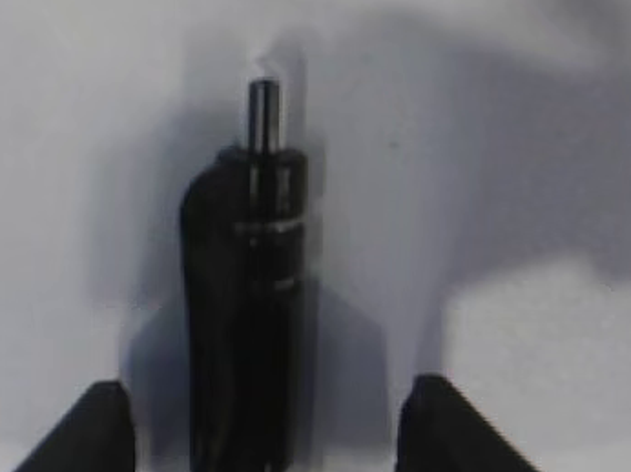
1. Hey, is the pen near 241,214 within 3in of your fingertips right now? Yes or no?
Yes.
